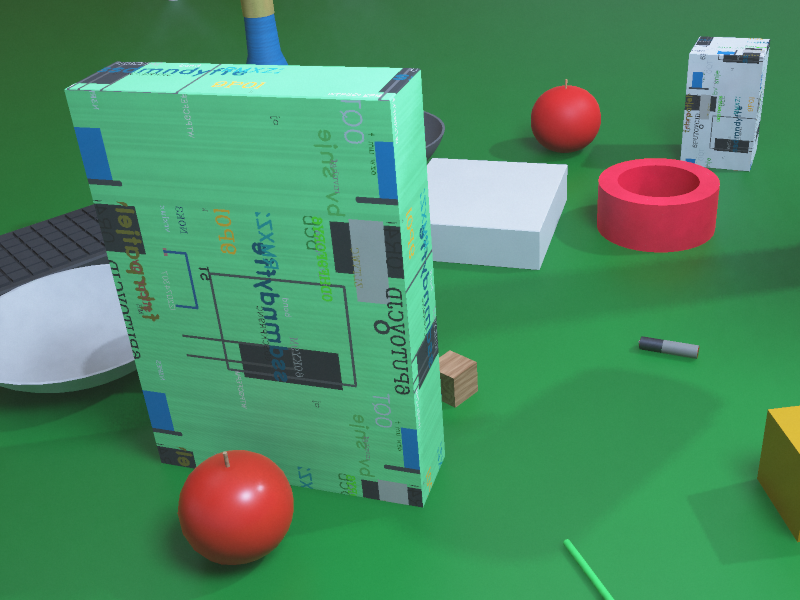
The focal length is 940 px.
**I need the depth offset of the box @ x=724, y=102 relative to pixel x=283, y=412, please.
1. 58 cm
2. 39 cm
3. 26 cm
4. 86 cm**
2.

**Looking from the camera, how much further away is pixel x=134, y=417 than pixel x=230, y=453?
1. 14 cm
2. 31 cm
3. 66 cm
4. 141 cm**
1.

**If I'm looking through this camera, how far away is pixel x=382, y=364?
1. 6 cm
2. 55 cm
3. 13 cm
4. 27 cm**
2.

**Tell me how far into the scene pixel x=465, y=142 sits, measured from the camera.
1. 167 cm
2. 115 cm**
2.

**Could you estimate how far pixel x=509, y=147 is from the camera?
1. 187 cm
2. 113 cm**
2.

